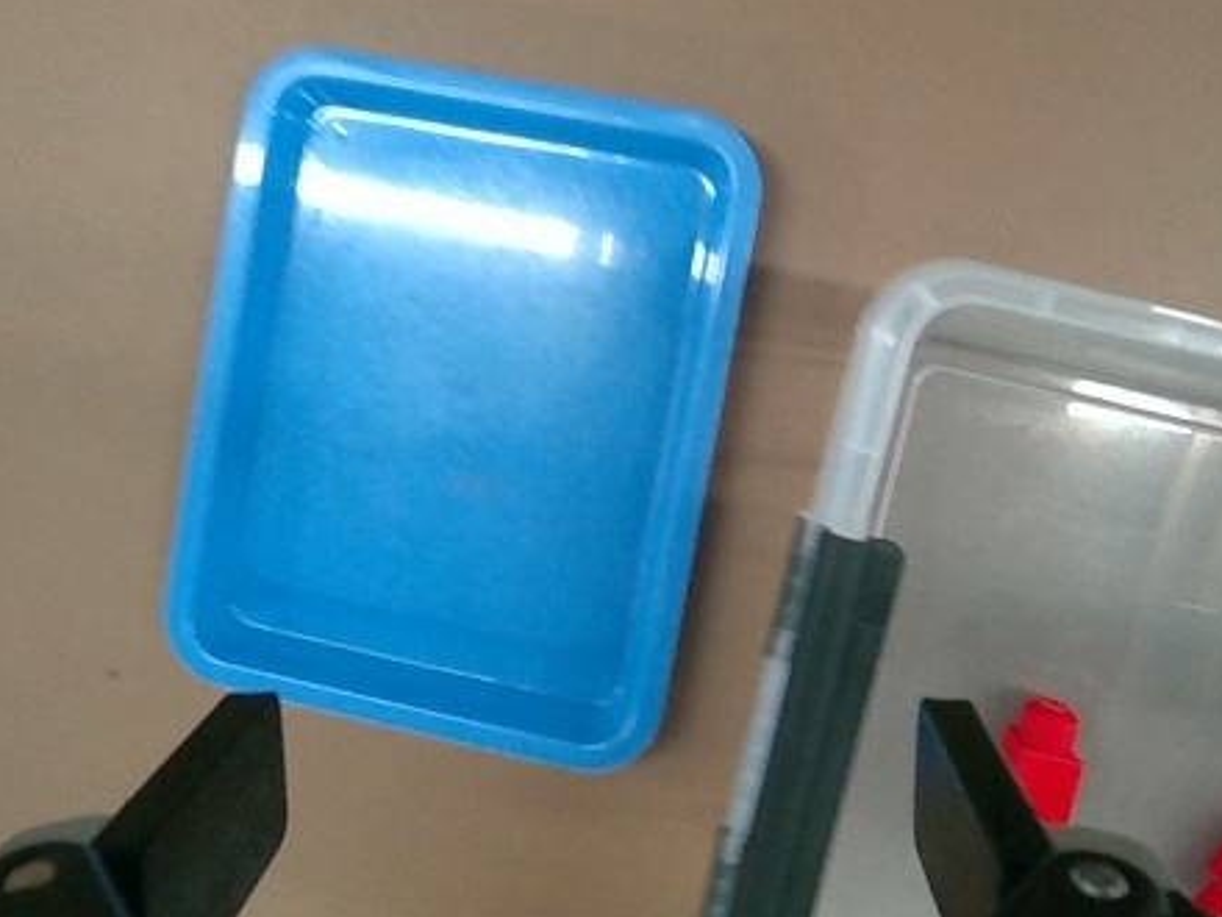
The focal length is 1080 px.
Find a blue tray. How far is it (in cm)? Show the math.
Position in the image: (462, 426)
Opposite edges: (407, 728), (514, 84)
Span in pixels = √((514 - 407)² + (728 - 84)²) = 653 px
Actual span ≈ 33.2 cm
Depth = focal length · actual span / span in pixels = 1080 · 33.2 / 653 = 54.9 cm
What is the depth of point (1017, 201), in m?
0.539
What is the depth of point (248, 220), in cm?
55.2
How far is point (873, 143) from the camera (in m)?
0.545
